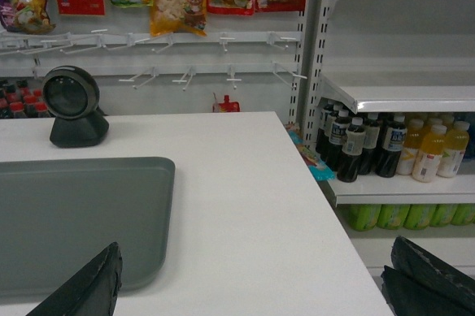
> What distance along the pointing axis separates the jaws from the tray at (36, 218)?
Roughly 9.5 in ahead of the tips.
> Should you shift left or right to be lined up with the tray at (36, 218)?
Left, as far as I can tell.
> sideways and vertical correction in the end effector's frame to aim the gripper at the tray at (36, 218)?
Shift 9.7 in to the left and 7.1 in down.
